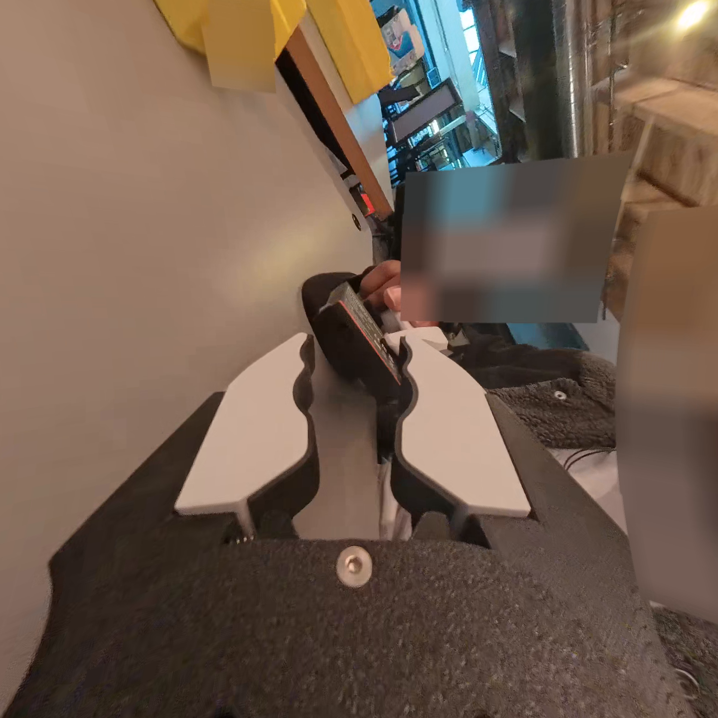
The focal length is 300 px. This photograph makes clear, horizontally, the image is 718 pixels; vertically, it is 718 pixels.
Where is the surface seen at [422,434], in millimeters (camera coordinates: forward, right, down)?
(79, 16, 20)

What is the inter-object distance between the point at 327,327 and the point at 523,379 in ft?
1.221

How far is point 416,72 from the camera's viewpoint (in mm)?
4269

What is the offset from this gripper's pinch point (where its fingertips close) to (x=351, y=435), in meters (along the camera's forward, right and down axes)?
(0.167, -0.006, 0.088)

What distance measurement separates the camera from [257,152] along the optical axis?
0.331 m

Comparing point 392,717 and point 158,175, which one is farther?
point 158,175

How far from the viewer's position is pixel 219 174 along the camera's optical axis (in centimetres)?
25.9

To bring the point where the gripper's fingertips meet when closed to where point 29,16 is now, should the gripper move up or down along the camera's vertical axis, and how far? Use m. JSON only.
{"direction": "up", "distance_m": 0.172}

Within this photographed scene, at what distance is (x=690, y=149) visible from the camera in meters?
3.250

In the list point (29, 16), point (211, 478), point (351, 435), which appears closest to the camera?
point (211, 478)

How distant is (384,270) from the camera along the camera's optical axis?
0.818 feet

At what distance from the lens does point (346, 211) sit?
22.11 inches

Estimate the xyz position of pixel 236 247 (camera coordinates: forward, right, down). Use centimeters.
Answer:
(24.7, -10.1, -9.1)

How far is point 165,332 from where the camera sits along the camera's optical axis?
168 mm

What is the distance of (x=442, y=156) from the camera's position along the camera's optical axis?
483.9cm

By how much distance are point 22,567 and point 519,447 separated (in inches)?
6.20

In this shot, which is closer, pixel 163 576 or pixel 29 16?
pixel 163 576

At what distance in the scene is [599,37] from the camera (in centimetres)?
361.6

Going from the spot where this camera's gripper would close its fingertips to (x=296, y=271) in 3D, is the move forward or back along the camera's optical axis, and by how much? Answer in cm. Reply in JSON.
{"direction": "forward", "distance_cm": 17.8}

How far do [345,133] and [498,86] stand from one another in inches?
242.75

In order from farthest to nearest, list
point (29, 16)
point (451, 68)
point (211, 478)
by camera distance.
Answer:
point (451, 68), point (29, 16), point (211, 478)

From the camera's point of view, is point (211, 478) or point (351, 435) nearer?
point (211, 478)

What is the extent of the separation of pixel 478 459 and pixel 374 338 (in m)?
0.082

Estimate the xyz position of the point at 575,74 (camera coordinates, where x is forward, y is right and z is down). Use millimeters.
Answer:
(3724, 2674, -3520)

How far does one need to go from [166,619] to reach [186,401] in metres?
0.141

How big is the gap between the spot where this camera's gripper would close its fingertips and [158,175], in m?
0.183

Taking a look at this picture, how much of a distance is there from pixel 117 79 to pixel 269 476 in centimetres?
28.1
